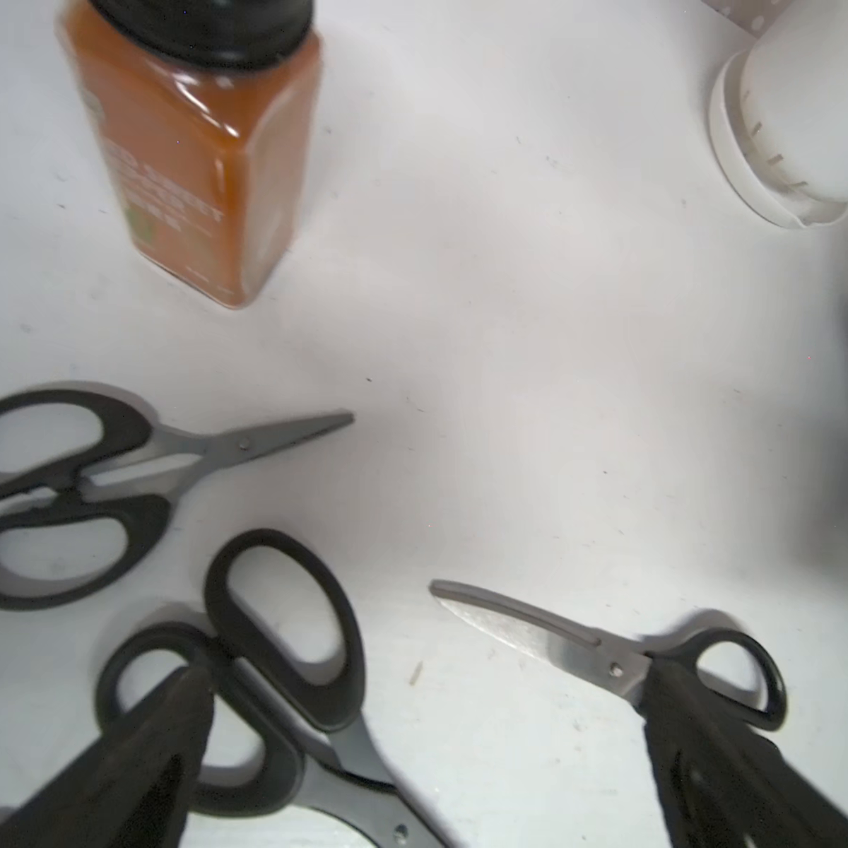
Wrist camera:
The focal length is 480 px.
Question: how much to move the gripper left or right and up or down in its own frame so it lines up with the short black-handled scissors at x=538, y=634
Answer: Go 4.3 cm right and 6.9 cm down.

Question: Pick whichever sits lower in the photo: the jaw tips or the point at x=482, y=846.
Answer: The point at x=482, y=846 is lower in the photo.

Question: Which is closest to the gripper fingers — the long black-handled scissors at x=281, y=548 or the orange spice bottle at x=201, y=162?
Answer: Closest is the long black-handled scissors.

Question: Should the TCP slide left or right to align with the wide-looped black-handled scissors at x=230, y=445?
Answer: Looks like left.

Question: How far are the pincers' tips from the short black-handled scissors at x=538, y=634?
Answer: The short black-handled scissors at x=538, y=634 are 10.7 cm away.

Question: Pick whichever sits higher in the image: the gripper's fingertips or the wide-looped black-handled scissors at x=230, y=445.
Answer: In the image, the wide-looped black-handled scissors at x=230, y=445 appears higher than the gripper's fingertips.

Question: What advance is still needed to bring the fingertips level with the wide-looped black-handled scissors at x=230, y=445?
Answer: 7.9 cm along the approach axis.

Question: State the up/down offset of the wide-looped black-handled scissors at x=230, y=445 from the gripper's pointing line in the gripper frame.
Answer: Approximately 0.6 cm up.

